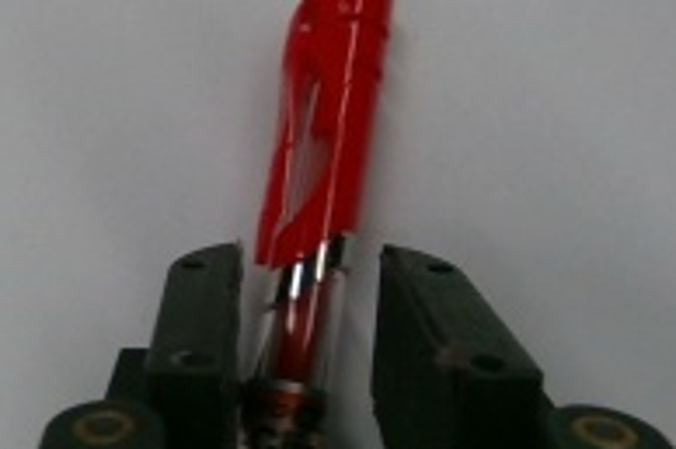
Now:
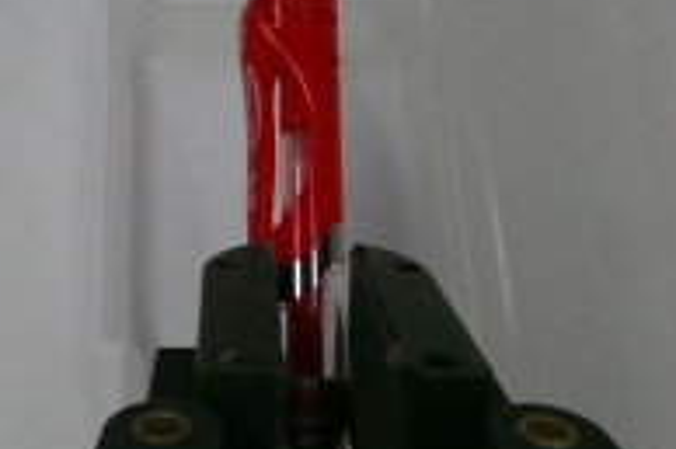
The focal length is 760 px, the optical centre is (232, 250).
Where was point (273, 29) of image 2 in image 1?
moved
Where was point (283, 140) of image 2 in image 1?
moved
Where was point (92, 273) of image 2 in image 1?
out of view
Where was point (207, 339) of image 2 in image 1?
on the gripper
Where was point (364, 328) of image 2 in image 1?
on the gripper
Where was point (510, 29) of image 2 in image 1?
out of view
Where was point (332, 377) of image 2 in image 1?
on the gripper
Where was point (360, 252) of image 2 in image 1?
on the gripper
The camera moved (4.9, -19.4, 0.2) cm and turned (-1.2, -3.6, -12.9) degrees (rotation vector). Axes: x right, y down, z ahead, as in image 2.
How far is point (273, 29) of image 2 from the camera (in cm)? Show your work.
Match in image 1: it moved, so can't triangulate
Depth by eye ~ 9.6 cm
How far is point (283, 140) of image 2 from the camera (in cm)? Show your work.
Match in image 1: it moved, so can't triangulate
Depth by eye ~ 9.4 cm
